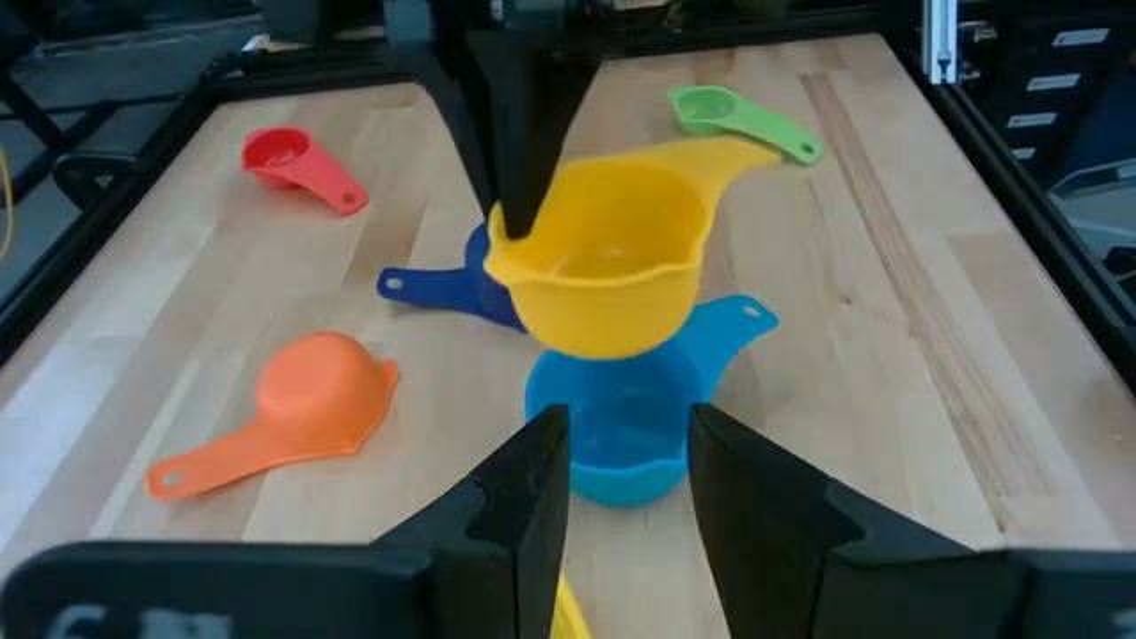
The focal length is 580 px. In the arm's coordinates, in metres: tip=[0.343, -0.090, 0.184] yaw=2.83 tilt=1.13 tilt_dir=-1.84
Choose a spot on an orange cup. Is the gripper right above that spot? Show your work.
Orange cup: at (322, 400)
Going straight down, the gripper lands: below the image
Offset right in the image ~ -0.161 m
Offset up in the image ~ 0.128 m
Image right, in the arm's axes = (cos(yaw), sin(yaw)) = (cos(2.83), sin(2.83)) = (-0.952, 0.307)
Image up, in the arm's axes = (-sin(yaw), cos(yaw)) = (-0.307, -0.952)
Move = offset right * image right + offset up * image up = -0.161 * (-0.952, 0.307) + 0.128 * (-0.307, -0.952) = (0.114, -0.171) m
New position = tip + move = (0.343, -0.090) + (0.114, -0.171) = (0.457, -0.261) m
Length of the move = sqrt(0.114**2 + (-0.171)**2) = 0.206 m
Lined up (within 0.02 m)? 0.206 >= 0.02, so no
